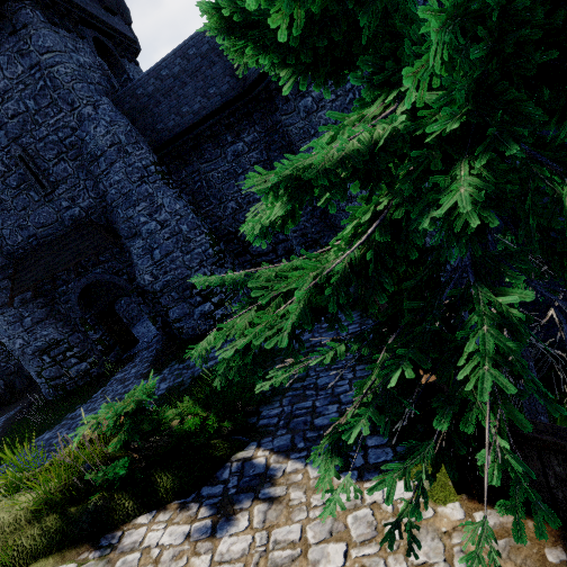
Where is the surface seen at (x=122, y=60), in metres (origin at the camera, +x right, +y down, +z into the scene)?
(-8.50, -11.77, 20.08)

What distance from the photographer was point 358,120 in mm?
3096

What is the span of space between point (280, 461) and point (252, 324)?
2.94 meters

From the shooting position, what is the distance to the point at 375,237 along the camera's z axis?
344 centimetres

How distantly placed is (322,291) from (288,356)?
0.68m

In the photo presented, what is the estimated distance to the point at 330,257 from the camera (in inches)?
153

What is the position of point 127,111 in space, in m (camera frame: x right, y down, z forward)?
(-6.91, -7.61, 16.80)

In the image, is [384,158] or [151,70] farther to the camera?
[151,70]

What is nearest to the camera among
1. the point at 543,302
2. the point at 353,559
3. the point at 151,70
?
the point at 353,559

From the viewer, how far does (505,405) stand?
2.33 m

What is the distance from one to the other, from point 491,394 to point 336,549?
2.53 metres

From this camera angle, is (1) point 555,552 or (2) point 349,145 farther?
(1) point 555,552

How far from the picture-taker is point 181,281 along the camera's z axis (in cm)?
1634

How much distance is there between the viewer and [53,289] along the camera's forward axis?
17.8m

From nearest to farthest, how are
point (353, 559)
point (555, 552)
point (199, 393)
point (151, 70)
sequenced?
point (555, 552)
point (353, 559)
point (199, 393)
point (151, 70)

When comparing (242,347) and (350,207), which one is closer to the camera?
(242,347)

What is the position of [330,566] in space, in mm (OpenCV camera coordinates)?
(470, 2834, 3449)

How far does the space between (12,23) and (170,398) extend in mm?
14738

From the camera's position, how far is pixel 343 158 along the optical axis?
222 centimetres

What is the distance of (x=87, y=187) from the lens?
631 inches

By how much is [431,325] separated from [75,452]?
5838mm

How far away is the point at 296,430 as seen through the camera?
5.92 m

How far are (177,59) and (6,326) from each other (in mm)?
14305
